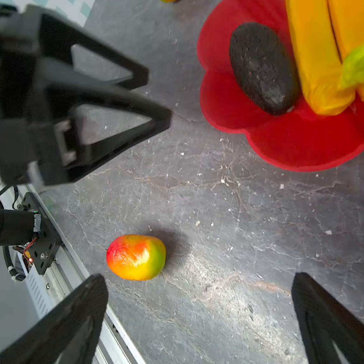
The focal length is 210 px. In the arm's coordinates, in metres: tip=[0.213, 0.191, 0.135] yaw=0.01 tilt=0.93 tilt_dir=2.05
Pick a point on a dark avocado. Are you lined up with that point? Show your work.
Dark avocado: pixel (262, 67)
Going straight down, the gripper lands at: (266, 266)
Offset right in the image ≈ 0.028 m
Offset up in the image ≈ 0.164 m
Image right, in the arm's axes = (cos(yaw), sin(yaw)) = (cos(0.01), sin(0.01)) = (1.000, 0.010)
Image up, in the arm's axes = (-sin(yaw), cos(yaw)) = (-0.010, 1.000)
Move = offset right * image right + offset up * image up = 0.028 * (1.000, 0.010) + 0.164 * (-0.010, 1.000) = (0.026, 0.164) m
Goal = tip + move = (0.213, 0.191) + (0.026, 0.164) = (0.239, 0.355) m
Distance to move = sqrt(0.026^2 + 0.164^2) = 0.166 m
Lined up (within 0.02 m)? 0.166 >= 0.02, so no
